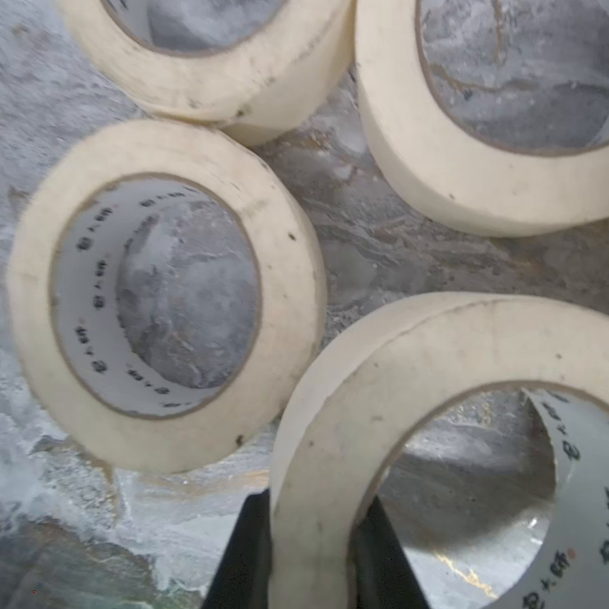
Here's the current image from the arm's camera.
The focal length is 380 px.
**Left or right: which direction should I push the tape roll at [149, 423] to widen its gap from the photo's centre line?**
left

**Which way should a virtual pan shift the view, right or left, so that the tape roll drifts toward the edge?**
right

